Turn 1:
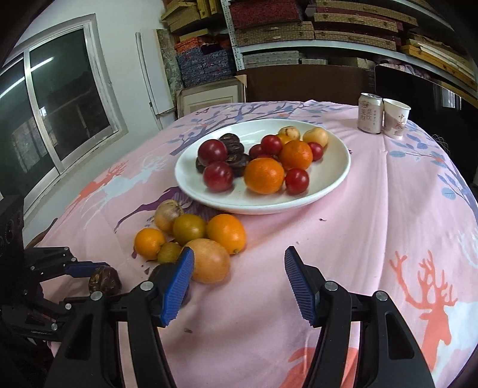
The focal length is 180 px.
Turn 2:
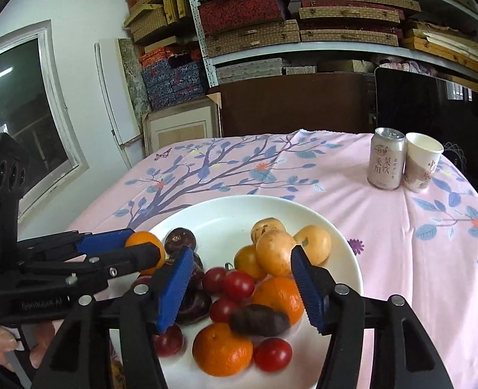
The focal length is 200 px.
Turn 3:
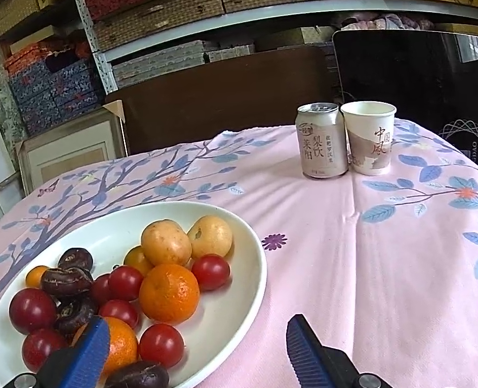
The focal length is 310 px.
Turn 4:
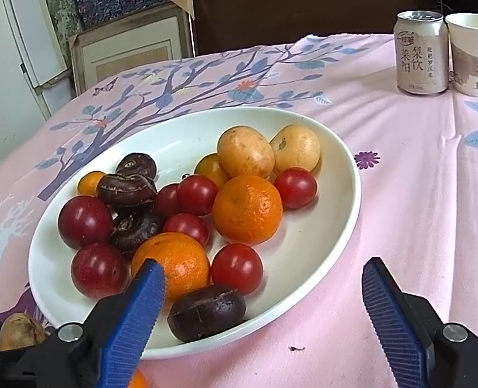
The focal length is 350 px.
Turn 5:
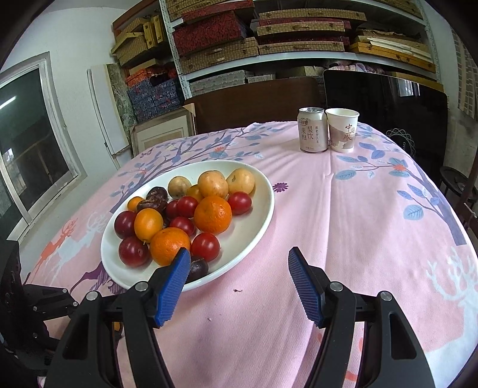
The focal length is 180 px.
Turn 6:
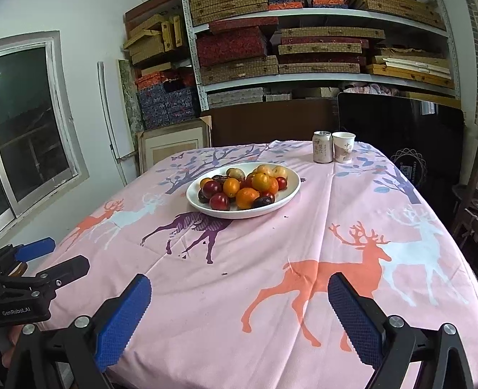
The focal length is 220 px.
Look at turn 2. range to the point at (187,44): 1334 mm.
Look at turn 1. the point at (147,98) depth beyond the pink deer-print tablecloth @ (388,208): 1009 mm.
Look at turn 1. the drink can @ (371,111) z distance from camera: 294 mm.
